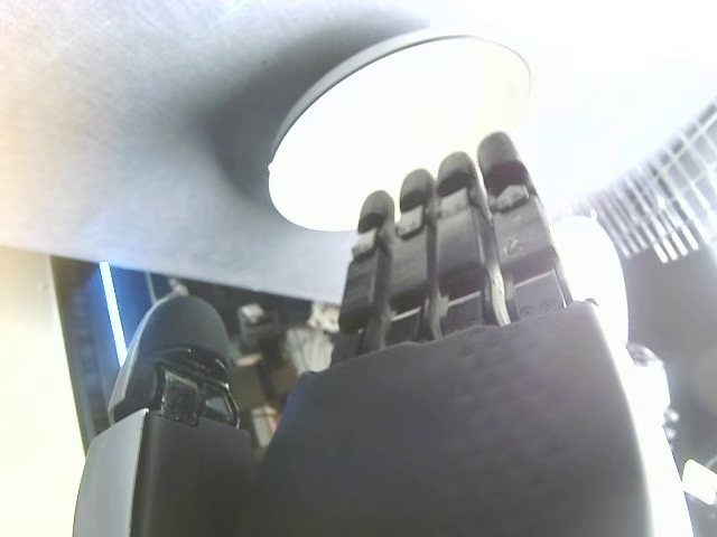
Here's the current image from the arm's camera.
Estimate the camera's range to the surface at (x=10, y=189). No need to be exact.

18 centimetres

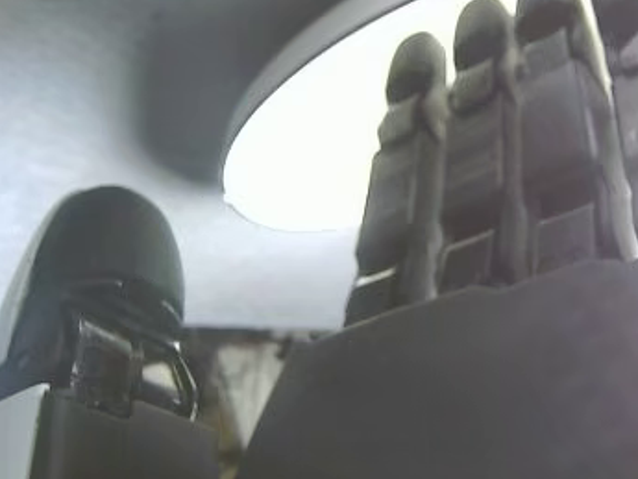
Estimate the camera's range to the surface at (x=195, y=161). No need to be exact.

26 centimetres

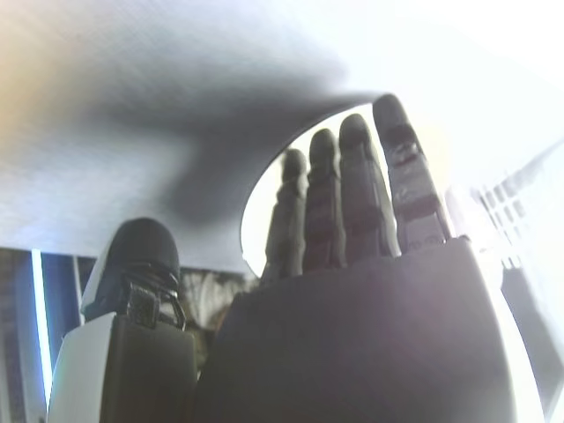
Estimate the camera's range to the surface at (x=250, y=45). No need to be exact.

13 centimetres

